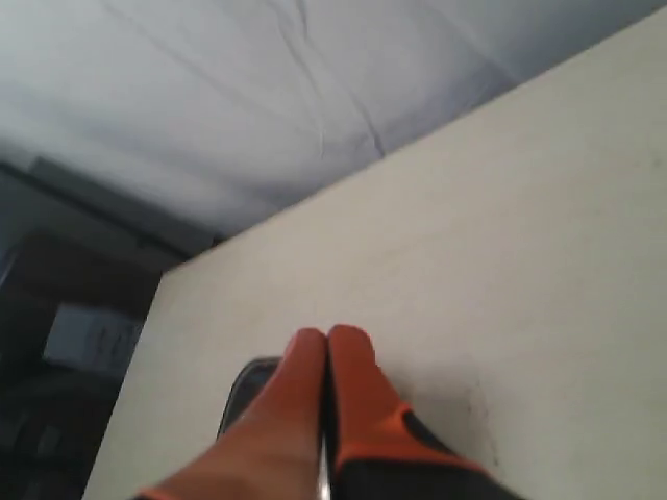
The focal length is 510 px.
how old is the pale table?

I can't tell the table's age from the photo.

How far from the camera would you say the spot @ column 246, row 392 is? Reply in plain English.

About 53.9 cm.

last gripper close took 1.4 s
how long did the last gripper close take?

The last gripper close took 1.4 s.

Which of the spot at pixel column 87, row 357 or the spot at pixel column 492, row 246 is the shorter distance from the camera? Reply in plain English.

The spot at pixel column 492, row 246 is closer to the camera.

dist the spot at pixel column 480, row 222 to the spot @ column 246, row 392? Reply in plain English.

Roughly 30.0 cm in a straight line.

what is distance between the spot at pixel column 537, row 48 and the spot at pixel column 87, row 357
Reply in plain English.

Around 162.0 cm.

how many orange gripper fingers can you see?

There are two orange gripper fingers in view.

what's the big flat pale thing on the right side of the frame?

It looks like a light-colored tabletop.

